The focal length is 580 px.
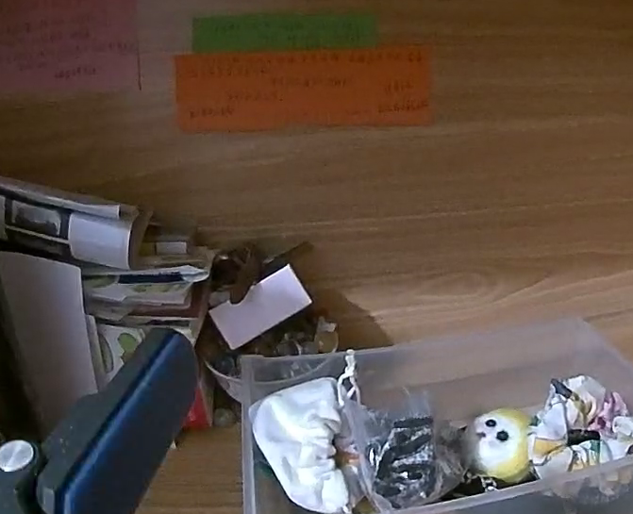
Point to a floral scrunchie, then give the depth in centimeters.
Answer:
(594, 422), 30.8 centimeters

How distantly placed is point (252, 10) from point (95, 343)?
0.266 m

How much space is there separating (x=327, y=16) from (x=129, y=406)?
0.390 metres

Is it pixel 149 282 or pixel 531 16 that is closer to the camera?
pixel 149 282

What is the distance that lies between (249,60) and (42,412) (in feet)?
1.007

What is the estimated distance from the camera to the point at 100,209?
0.331 m

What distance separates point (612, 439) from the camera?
30.0cm

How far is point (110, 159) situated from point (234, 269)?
0.443 feet

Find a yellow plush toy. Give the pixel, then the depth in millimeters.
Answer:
[502,441], 313 millimeters

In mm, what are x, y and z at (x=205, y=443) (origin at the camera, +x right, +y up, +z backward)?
(-88, -142, -423)

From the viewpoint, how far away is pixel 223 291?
432 mm

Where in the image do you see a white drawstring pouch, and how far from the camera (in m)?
[302, 441], 0.293 m

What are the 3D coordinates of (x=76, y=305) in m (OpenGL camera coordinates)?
(-0.153, -0.034, -0.346)

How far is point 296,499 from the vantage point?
0.289 meters

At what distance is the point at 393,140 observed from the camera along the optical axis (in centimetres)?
46.1

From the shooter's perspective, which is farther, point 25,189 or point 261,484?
point 25,189

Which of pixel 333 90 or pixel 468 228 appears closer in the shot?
pixel 333 90

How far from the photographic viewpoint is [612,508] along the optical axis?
0.285 m

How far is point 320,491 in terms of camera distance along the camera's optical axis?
28.6 cm

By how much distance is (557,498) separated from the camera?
0.268m
